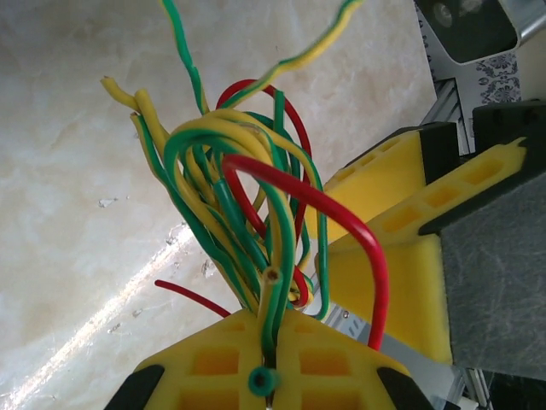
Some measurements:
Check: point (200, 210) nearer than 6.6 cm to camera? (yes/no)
no
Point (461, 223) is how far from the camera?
Roughly 7.3 cm from the viewpoint.
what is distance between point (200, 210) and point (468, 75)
My estimate is 62.7 cm.
